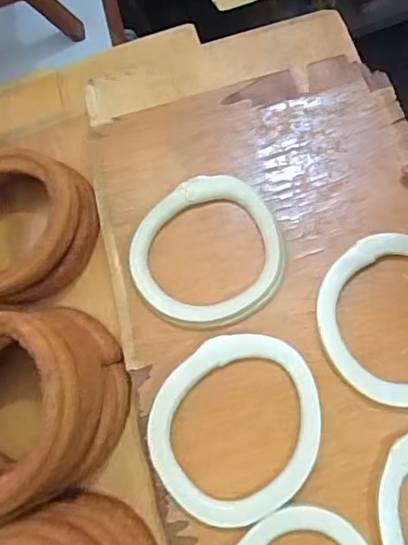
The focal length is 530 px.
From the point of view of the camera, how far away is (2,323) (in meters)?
0.635

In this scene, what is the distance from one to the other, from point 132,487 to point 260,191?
0.389 m

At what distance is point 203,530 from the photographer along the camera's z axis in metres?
0.674

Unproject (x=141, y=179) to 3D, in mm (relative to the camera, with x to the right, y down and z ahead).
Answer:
(-89, -139, 766)

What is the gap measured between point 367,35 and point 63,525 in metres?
1.387

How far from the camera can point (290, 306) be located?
70.3cm

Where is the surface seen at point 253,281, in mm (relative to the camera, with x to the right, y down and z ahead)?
(69, 5, 718)

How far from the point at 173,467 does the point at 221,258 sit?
0.246 metres

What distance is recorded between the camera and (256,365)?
69.4cm

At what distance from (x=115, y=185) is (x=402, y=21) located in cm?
112.3

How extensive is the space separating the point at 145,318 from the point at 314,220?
25.7cm

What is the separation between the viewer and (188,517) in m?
0.682

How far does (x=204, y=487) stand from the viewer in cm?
67.7

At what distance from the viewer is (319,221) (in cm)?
72.2

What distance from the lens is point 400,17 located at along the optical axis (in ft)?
4.502

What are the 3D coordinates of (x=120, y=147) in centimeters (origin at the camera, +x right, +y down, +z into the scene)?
(-12.3, -19.0, 78.0)

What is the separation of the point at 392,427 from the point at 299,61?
0.521 metres

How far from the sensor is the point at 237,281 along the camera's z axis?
2.359 feet
